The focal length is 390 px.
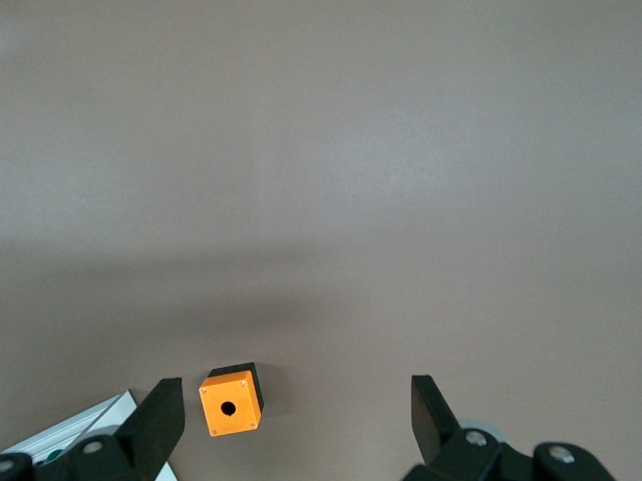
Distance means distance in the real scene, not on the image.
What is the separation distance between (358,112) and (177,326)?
43.8cm

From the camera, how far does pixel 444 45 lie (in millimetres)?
563

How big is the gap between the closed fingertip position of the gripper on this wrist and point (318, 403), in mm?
512

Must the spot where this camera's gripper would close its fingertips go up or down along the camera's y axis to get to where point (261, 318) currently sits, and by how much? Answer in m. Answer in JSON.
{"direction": "down", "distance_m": 0.061}

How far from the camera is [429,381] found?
145mm

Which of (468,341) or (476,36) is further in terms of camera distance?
(468,341)

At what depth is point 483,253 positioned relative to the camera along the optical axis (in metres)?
0.599

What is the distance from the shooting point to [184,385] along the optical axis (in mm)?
631

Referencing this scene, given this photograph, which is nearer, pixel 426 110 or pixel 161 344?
pixel 426 110

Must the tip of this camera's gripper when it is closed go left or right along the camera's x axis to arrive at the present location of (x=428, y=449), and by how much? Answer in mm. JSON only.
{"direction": "right", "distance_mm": 46}

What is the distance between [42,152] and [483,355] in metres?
0.759

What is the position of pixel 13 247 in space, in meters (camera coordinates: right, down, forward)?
(-0.491, 0.008, 0.609)

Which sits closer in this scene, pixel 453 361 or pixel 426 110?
pixel 426 110

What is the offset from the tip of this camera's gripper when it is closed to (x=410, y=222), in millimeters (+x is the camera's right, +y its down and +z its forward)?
(145, -89, 432)

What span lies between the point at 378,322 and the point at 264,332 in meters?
0.183

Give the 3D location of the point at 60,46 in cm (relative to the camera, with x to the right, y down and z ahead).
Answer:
(-39.1, -29.2, 57.3)

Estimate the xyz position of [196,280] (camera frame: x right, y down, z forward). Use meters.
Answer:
(-0.201, 0.060, 0.611)

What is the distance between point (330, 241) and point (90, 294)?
0.393 m

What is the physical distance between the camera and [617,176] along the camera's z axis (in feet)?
1.908

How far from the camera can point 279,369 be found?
2.055 ft

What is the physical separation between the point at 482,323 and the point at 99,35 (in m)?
0.729

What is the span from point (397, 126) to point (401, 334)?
12.66 inches

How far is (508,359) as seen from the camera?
619mm

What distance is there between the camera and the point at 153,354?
2.054 ft

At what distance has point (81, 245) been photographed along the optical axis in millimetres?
607
